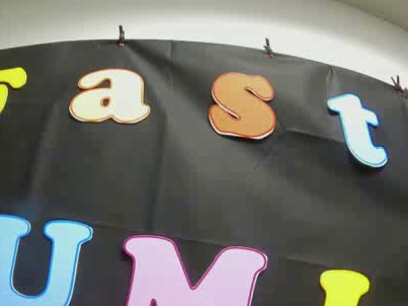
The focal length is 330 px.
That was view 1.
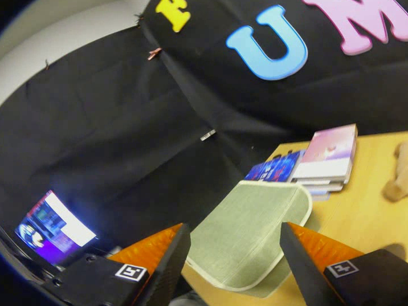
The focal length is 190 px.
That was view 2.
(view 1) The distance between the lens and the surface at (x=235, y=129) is 93.5cm.
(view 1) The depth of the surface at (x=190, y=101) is 96.0cm.
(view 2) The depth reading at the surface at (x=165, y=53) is 109.2cm.
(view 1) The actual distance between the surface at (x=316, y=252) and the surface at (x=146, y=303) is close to 45.2cm.
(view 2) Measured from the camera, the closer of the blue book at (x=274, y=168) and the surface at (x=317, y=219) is the surface at (x=317, y=219).
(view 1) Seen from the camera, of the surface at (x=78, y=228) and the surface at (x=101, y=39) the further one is the surface at (x=101, y=39).
